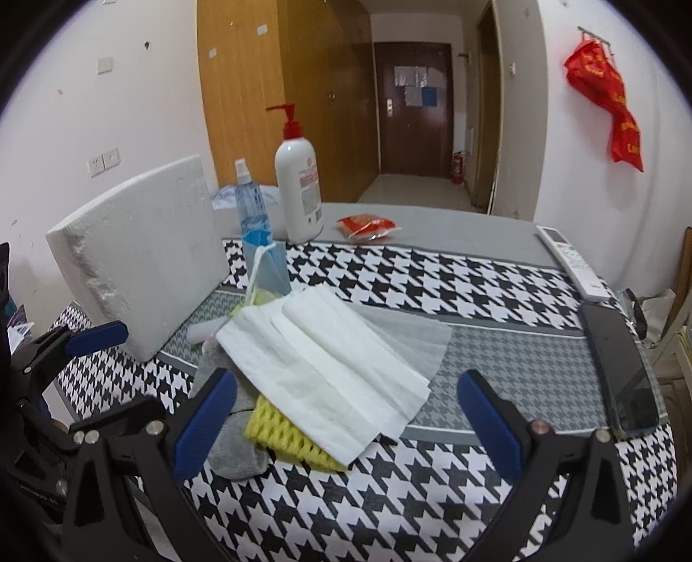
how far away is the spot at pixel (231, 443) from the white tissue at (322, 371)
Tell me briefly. The distance is about 7.9 centimeters.
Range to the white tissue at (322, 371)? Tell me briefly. The white tissue at (322, 371) sits about 15.5 centimeters away.
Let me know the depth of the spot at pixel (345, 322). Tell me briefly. About 18.9 centimeters.
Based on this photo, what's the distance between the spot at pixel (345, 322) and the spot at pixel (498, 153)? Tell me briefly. Approximately 200.4 centimeters.
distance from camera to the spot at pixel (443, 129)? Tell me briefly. The spot at pixel (443, 129) sits about 292.7 centimeters away.
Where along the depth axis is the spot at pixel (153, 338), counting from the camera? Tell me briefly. 21.3 centimeters, roughly.
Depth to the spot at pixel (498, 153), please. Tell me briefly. 149.2 centimeters.
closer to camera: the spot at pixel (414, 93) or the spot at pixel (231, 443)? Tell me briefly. the spot at pixel (231, 443)
